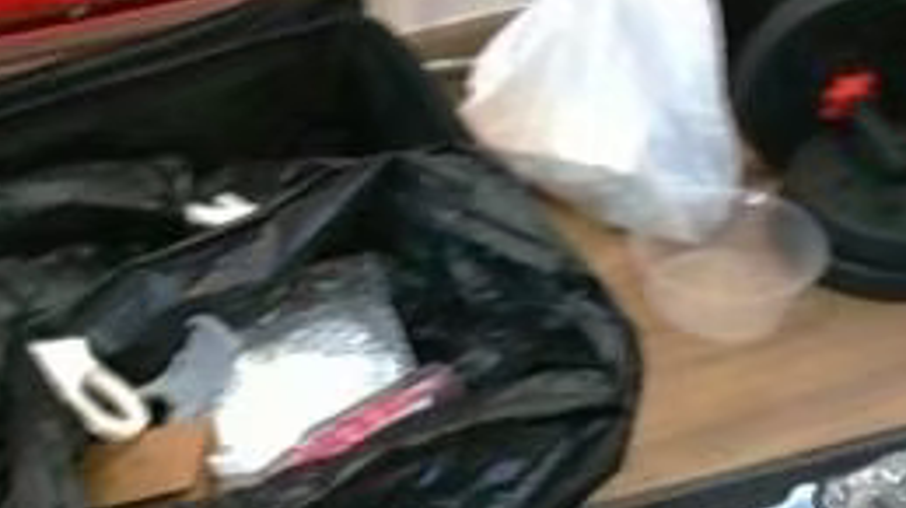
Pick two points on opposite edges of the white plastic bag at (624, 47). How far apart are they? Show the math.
Actual size ~ 21.6 cm
Edge pixels: (480, 57), (718, 42)
Size in the image = sqrt((718 - 480)**2 + (57 - 42)**2) = 238 px
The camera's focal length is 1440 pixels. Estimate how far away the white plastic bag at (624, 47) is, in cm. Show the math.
Distance = focal length * actual size / size in the image = 1440 * 21.6 / 238 = 130.7 cm
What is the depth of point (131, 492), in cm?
93.1
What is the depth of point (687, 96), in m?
1.29
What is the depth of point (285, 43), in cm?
105.4
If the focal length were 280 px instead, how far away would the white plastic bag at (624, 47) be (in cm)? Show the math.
Distance = focal length * actual size / size in the image = 280 * 21.6 / 238 = 25.4 cm
